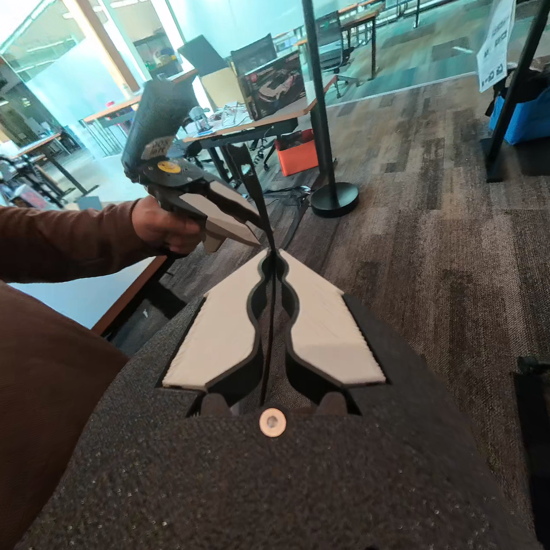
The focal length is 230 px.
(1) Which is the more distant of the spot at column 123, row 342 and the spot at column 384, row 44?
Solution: the spot at column 384, row 44
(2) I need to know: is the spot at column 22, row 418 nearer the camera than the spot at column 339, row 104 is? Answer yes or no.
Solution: yes
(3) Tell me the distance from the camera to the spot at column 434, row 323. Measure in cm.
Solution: 107 centimeters
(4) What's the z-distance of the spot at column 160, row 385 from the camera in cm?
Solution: 6 centimeters
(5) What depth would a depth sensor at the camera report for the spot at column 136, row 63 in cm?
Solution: 396 centimeters
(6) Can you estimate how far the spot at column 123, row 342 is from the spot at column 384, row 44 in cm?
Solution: 702 centimeters
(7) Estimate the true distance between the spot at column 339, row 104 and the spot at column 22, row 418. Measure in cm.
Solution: 424 centimeters
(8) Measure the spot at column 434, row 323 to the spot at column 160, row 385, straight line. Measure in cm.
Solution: 128 centimeters
